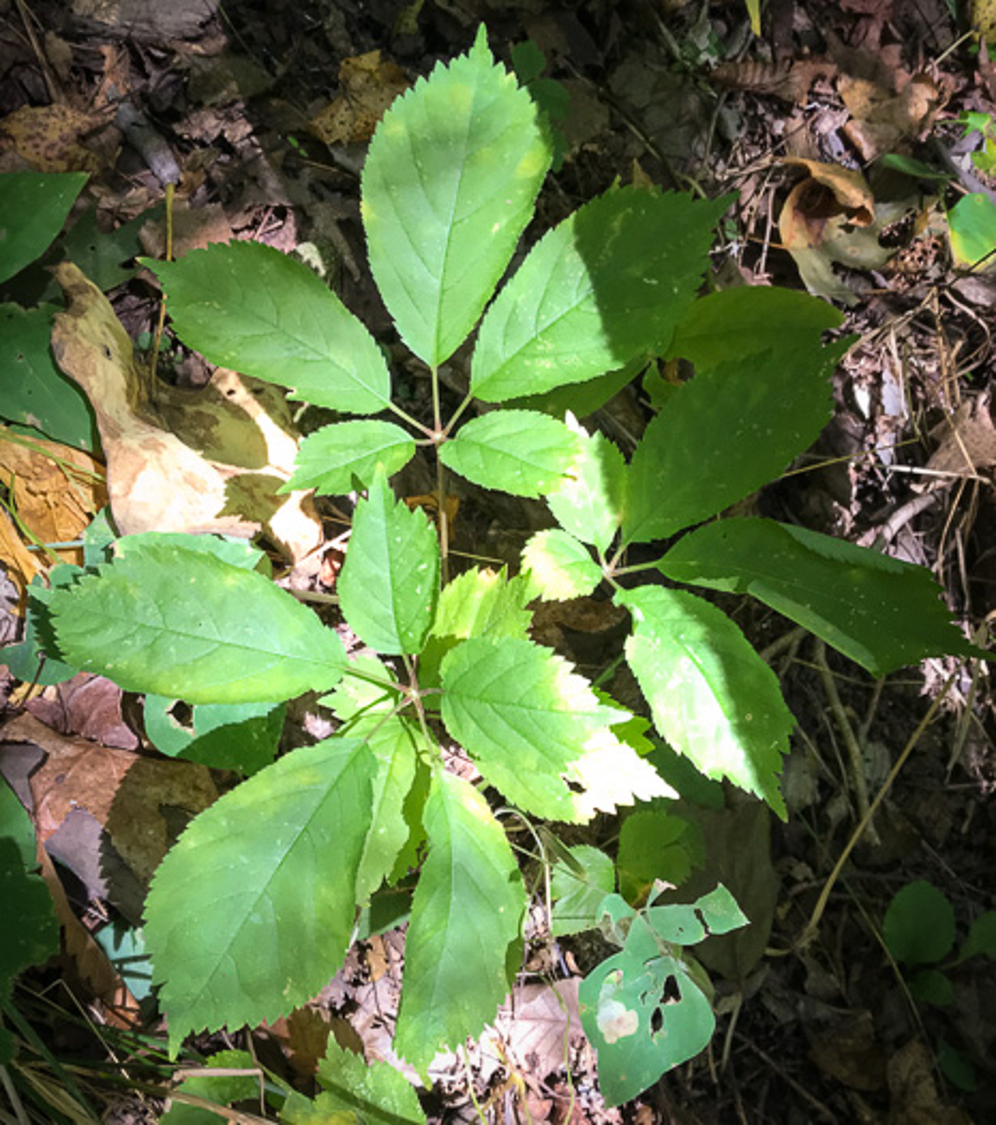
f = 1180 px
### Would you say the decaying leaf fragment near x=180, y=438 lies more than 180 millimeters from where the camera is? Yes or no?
yes

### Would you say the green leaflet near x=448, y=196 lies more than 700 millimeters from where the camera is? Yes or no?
no

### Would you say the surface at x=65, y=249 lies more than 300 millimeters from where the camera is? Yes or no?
yes

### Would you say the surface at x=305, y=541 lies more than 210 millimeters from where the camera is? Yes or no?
yes

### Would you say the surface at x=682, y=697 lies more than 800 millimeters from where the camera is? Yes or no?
no

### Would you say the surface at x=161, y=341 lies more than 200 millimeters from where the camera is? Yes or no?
yes

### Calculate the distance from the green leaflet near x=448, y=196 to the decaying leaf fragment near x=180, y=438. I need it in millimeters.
130

